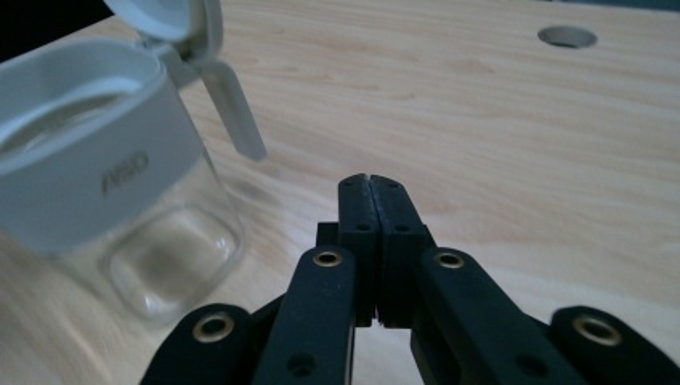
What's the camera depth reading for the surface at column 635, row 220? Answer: 188 millimeters
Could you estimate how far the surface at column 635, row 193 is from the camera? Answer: 200 millimeters
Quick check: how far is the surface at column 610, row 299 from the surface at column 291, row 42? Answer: 349 millimeters
